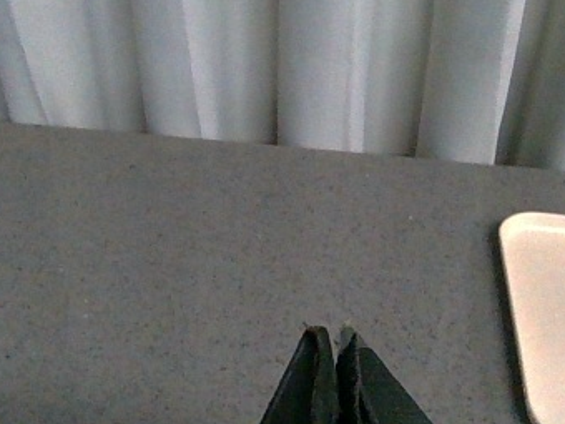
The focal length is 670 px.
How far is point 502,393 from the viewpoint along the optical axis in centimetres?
38.0

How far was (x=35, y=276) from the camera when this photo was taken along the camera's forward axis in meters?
0.458

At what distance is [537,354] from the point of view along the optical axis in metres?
0.405

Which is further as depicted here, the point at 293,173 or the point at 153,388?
the point at 293,173

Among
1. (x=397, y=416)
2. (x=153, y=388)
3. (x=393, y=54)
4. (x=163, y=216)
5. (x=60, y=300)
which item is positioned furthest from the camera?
(x=393, y=54)

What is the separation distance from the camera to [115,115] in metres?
0.665

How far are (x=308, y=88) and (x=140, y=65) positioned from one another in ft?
0.517

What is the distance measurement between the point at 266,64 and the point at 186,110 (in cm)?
8.5

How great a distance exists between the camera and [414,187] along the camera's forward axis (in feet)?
1.885

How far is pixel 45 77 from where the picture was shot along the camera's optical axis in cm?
60.9

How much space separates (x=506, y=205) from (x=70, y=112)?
0.414 meters

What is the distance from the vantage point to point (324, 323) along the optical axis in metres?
0.426

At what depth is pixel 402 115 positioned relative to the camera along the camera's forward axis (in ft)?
2.041

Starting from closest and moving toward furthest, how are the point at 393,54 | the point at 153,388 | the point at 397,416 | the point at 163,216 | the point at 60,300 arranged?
the point at 397,416, the point at 153,388, the point at 60,300, the point at 163,216, the point at 393,54

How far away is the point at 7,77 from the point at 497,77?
1.446 ft

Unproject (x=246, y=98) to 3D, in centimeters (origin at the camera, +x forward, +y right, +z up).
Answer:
(63.2, -3.4, 10.8)

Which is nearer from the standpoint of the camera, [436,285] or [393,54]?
[436,285]

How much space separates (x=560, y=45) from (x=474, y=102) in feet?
0.271

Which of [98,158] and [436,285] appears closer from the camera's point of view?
[436,285]

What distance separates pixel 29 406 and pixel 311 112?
1.148 feet

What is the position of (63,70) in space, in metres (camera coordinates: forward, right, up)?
(0.619, -0.206, 0.133)

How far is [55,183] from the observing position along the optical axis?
56.6cm

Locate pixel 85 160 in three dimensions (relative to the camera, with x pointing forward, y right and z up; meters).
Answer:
(0.603, -0.180, 0.047)
